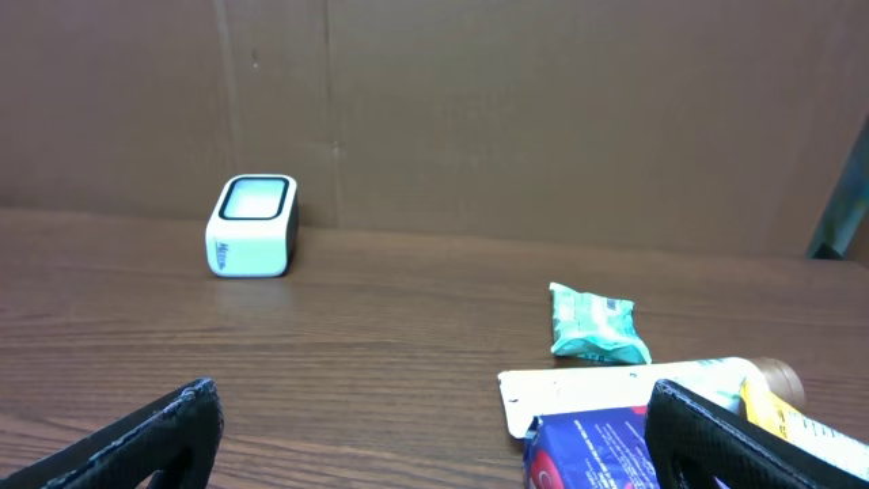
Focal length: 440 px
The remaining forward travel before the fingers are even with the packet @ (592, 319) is 27.4 centimetres.
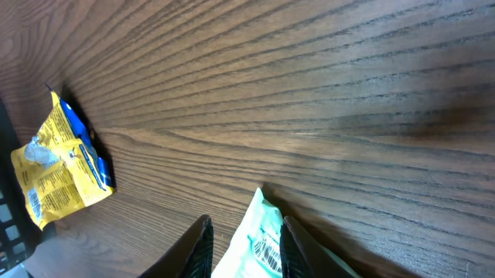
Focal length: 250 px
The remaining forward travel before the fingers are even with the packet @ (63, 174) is 18.3 centimetres.
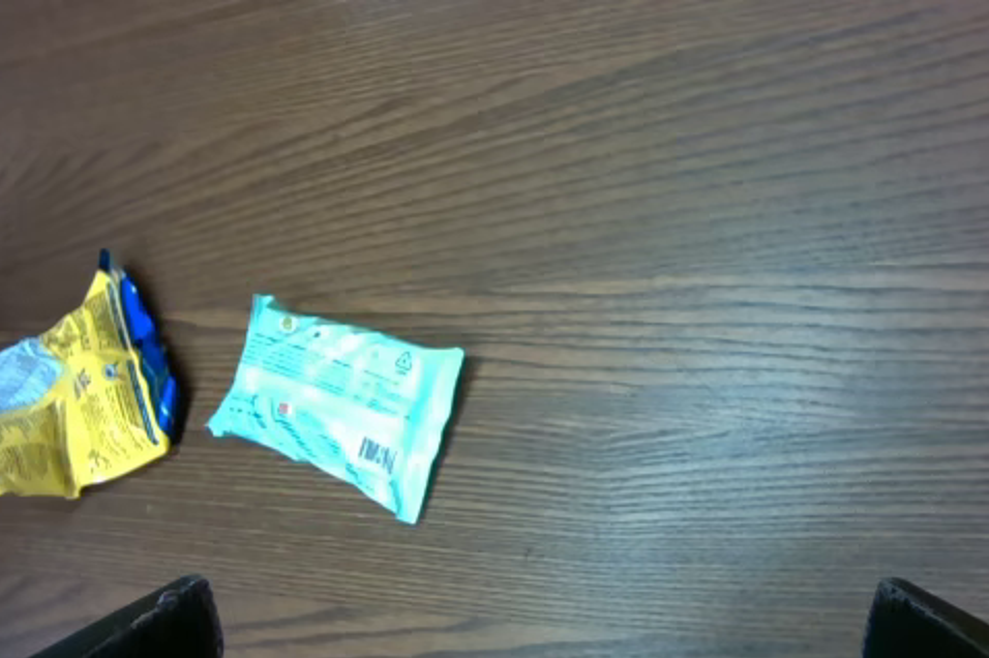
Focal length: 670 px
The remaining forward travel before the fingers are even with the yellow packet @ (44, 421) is 28.3 centimetres.
